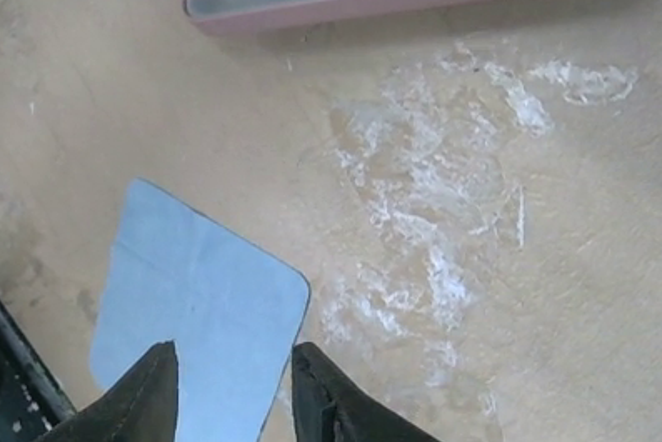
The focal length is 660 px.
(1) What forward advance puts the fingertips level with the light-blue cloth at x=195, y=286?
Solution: Looks like 13.6 cm.
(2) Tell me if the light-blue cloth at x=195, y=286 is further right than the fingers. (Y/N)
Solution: N
